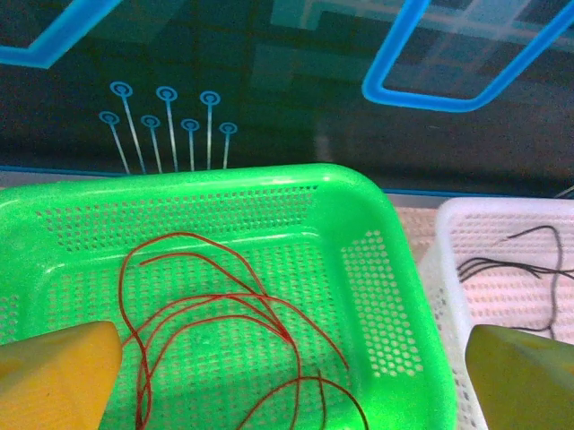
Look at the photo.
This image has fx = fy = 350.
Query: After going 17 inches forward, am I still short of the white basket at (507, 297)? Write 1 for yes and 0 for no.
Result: 0
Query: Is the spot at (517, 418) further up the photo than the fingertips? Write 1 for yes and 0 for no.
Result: 0.
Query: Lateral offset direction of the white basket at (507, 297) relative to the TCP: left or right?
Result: Right.
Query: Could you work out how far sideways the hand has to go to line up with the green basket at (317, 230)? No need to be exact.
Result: Right by 1 inch.
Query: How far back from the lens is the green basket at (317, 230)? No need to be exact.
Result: 16 inches.
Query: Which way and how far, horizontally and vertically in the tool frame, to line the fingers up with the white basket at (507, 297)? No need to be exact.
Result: It's 10 inches right and 8 inches down.
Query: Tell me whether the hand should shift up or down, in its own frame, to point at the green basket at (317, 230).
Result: Shift down.
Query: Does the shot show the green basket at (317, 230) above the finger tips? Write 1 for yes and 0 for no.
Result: 1.
